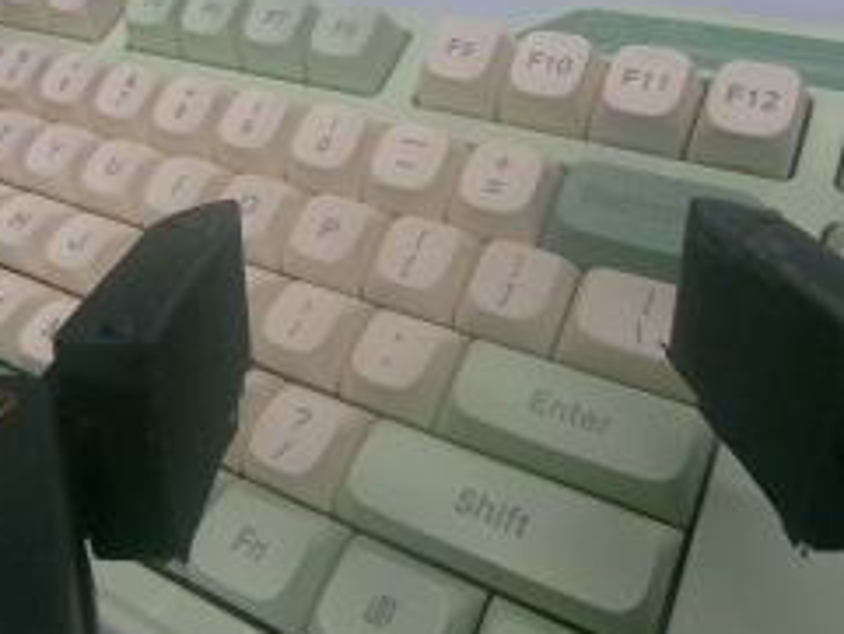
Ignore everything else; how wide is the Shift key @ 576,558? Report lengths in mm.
about 16 mm
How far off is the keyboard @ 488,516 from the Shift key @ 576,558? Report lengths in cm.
about 1.4 cm
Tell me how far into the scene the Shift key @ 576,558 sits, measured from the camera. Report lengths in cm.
about 10.6 cm
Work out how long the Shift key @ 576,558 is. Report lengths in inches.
about 1.9 in
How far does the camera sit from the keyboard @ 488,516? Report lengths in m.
about 0.112 m
